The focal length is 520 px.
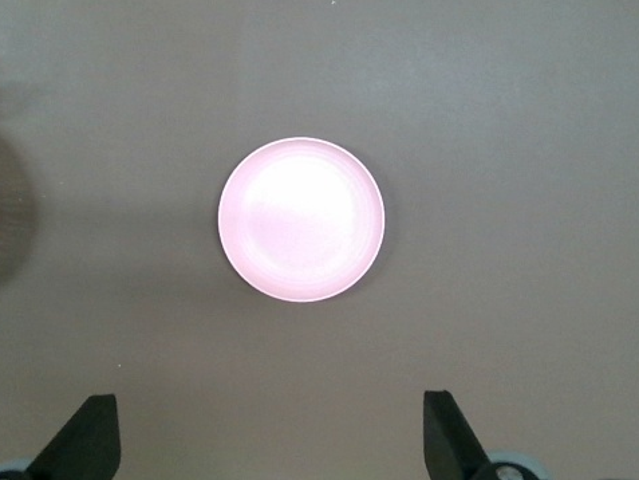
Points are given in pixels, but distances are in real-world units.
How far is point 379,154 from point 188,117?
23.5 cm

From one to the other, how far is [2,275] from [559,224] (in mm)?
703

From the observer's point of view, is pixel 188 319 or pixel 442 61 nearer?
pixel 442 61

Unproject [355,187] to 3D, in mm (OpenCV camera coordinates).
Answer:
(43, -63, 616)

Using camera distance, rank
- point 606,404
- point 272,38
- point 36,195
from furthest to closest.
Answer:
point 606,404
point 36,195
point 272,38

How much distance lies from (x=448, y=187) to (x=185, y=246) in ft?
1.084

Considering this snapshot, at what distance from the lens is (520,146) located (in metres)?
0.616

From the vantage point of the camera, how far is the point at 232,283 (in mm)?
653

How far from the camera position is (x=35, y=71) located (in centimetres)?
60.5

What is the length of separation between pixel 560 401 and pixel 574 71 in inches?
16.15

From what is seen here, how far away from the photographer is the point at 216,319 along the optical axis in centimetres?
66.3

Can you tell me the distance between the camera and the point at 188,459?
0.702 m

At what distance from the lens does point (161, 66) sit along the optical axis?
60.2cm

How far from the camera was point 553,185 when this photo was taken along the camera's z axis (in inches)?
24.58

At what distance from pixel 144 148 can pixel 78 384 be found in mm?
326

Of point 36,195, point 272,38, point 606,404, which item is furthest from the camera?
point 606,404

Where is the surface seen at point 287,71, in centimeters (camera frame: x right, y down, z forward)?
(-3.8, -19.9, 60.2)

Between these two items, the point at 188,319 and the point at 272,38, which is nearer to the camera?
the point at 272,38

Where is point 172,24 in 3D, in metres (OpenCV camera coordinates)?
(-0.174, -0.254, 0.593)

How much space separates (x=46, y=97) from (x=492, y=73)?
535 mm

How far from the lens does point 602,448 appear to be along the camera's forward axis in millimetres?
690

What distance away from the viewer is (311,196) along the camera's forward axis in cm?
62.3

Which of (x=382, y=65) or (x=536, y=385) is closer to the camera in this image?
(x=382, y=65)
